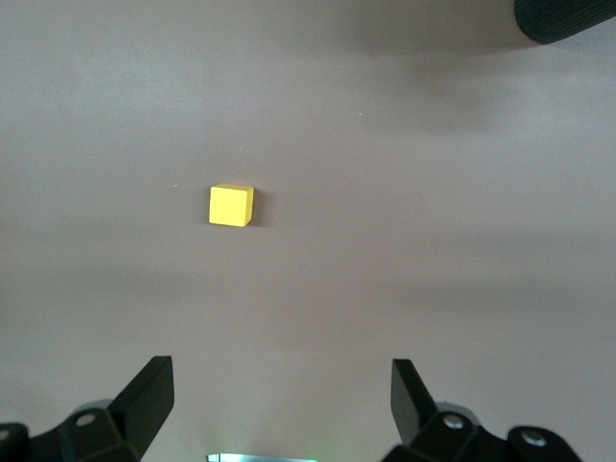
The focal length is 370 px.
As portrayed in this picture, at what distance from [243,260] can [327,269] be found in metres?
0.128

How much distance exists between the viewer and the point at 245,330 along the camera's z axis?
59.4 centimetres

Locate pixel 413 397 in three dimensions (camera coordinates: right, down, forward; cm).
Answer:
(3.3, 5.2, 11.8)

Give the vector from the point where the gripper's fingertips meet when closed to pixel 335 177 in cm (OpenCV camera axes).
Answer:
(4.6, -13.8, 36.5)

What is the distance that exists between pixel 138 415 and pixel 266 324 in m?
0.478

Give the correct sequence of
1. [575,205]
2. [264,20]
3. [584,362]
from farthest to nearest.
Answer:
1. [584,362]
2. [575,205]
3. [264,20]

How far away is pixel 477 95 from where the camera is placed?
49.2cm

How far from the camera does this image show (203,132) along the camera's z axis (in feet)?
1.718

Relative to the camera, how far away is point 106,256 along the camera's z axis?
0.577 m

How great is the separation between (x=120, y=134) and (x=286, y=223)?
27.0 centimetres

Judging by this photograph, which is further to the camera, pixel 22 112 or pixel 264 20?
pixel 22 112

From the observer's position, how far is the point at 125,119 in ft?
1.723

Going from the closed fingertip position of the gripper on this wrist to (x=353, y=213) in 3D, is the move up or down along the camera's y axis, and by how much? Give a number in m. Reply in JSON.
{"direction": "up", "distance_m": 0.088}

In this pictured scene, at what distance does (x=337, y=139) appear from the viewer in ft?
1.692

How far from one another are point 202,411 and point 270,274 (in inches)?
11.11

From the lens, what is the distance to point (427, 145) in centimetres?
51.1

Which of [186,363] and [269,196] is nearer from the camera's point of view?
[269,196]

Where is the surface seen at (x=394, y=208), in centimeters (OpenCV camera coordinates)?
(12.0, -3.5, 53.4)

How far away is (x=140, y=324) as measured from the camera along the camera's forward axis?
0.603 meters

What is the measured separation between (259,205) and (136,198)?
185mm

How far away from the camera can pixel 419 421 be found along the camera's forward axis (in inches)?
4.48

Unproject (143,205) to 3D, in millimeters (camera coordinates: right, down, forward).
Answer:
(-249, -40, 554)

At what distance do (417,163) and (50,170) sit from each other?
0.536m

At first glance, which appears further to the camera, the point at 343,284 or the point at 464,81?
the point at 343,284

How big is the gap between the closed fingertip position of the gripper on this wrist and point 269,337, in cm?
44.7

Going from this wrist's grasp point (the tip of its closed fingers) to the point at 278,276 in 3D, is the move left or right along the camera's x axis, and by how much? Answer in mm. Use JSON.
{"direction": "left", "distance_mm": 38}

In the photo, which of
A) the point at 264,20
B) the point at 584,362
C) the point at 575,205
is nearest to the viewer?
the point at 264,20
